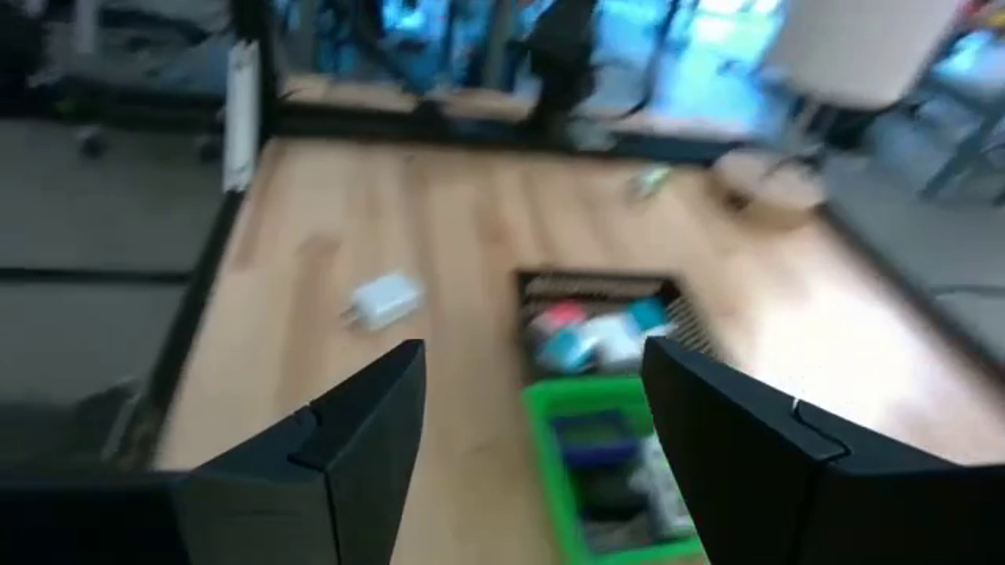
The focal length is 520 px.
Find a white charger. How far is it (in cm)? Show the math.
Position in the image: (388, 297)
Edges: (353, 316), (419, 283)
Size in the image = sqrt((419 - 353)**2 + (316 - 283)**2) = 74 px
True size ~ 6.1 cm
Depth = focal length * true size / size in the image = 520 * 6.1 / 74 = 42.9 cm
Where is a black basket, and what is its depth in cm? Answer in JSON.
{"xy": [605, 291], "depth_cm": 44.4}
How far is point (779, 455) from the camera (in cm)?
6.5
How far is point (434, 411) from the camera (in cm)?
37.1
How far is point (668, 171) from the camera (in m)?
0.723
